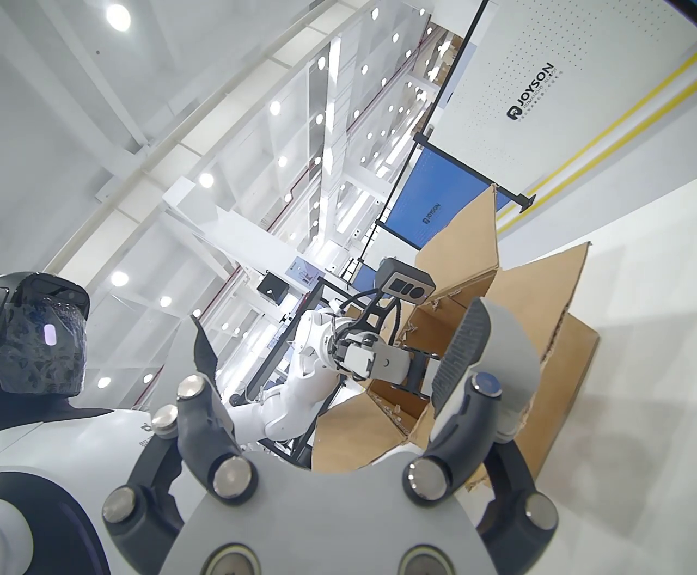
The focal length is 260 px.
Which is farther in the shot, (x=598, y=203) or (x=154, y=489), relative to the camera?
(x=598, y=203)

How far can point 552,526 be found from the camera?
0.191 feet

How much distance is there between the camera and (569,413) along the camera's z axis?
1.012 feet

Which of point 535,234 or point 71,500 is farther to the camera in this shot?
point 535,234

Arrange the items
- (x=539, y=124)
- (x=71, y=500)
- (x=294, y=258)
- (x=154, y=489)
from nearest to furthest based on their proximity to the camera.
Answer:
1. (x=154, y=489)
2. (x=71, y=500)
3. (x=539, y=124)
4. (x=294, y=258)

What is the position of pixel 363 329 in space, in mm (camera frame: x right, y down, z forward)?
(23, 60, 340)

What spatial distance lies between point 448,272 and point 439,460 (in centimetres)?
45.1

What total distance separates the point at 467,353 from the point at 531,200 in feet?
9.21

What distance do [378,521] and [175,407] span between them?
6.5cm

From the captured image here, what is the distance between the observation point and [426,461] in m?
0.06

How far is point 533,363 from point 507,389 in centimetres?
1.3

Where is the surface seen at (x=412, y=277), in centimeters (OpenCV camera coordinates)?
(7.9, -0.6, 31.3)

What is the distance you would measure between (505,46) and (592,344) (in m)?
2.09

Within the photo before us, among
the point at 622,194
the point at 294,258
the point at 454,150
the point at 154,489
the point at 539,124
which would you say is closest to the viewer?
the point at 154,489

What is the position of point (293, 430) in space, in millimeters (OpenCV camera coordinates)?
(-94, 267, 479)

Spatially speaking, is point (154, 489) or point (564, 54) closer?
point (154, 489)

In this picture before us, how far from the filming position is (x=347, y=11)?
16.390 feet

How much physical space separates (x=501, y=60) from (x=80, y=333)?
243.8cm

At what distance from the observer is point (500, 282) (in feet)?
1.08

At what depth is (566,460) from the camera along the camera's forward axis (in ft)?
0.92

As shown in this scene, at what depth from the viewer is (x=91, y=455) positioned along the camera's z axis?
32.0 centimetres

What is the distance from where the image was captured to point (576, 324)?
12.93 inches

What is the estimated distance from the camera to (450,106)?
2037 mm
